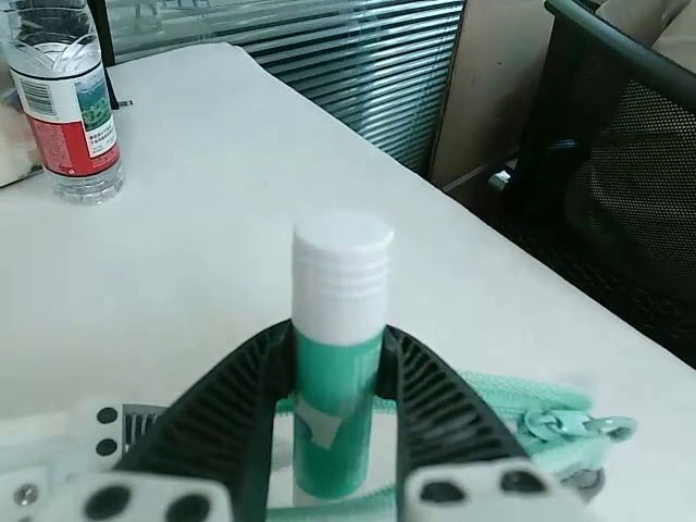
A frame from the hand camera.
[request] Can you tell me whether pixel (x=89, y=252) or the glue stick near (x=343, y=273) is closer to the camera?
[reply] The glue stick near (x=343, y=273) is nearer.
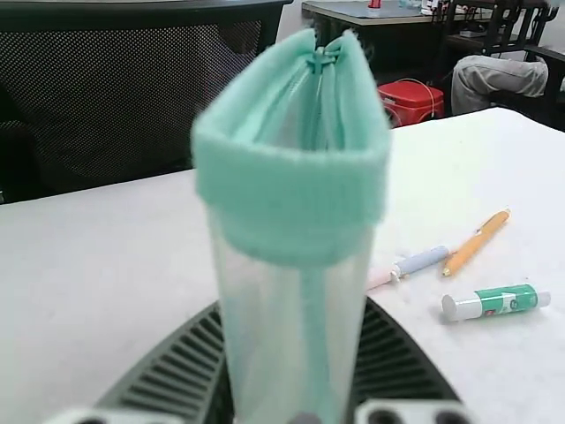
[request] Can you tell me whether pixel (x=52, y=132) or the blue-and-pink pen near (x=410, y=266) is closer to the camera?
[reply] The blue-and-pink pen near (x=410, y=266) is nearer.
